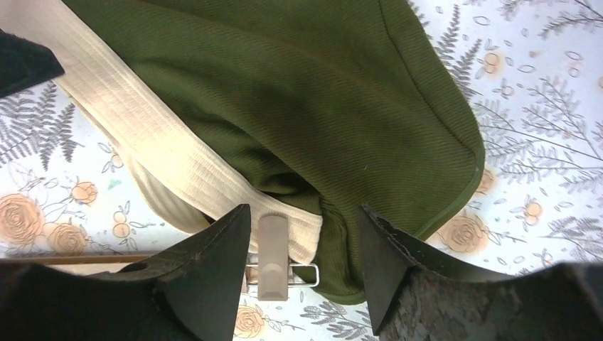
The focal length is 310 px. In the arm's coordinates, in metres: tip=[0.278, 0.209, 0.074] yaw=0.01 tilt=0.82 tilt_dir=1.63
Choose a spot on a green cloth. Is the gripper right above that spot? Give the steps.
Green cloth: at (306, 83)
Going straight down, the gripper lands at: (307, 195)
Offset right in the image ≈ 0.000 m
Offset up in the image ≈ 0.072 m
Image right, in the arm's axes = (cos(yaw), sin(yaw)) = (cos(0.01), sin(0.01)) = (1.000, 0.010)
Image up, in the arm's axes = (-sin(yaw), cos(yaw)) = (-0.010, 1.000)
Move = offset right * image right + offset up * image up = 0.000 * (1.000, 0.010) + 0.072 * (-0.010, 1.000) = (-0.001, 0.072) m
Goal = tip + move = (0.278, 0.209) + (-0.001, 0.072) = (0.277, 0.281) m
Length of the move = sqrt((-0.001)^2 + 0.072^2) = 0.072 m
Lined up (within 0.02 m)? 0.072 >= 0.02, so no
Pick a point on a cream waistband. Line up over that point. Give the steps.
Cream waistband: at (178, 170)
Going straight down, the gripper lands at: (307, 195)
Offset right in the image ≈ -0.082 m
Offset up in the image ≈ 0.017 m
Image right, in the arm's axes = (cos(yaw), sin(yaw)) = (cos(0.01), sin(0.01)) = (1.000, 0.010)
Image up, in the arm's axes = (-sin(yaw), cos(yaw)) = (-0.010, 1.000)
Move = offset right * image right + offset up * image up = -0.082 * (1.000, 0.010) + 0.017 * (-0.010, 1.000) = (-0.082, 0.016) m
Goal = tip + move = (0.278, 0.209) + (-0.082, 0.016) = (0.196, 0.225) m
Length of the move = sqrt((-0.082)^2 + 0.016^2) = 0.084 m
Lined up to begin with (within 0.02 m)? 0.084 >= 0.02, so no
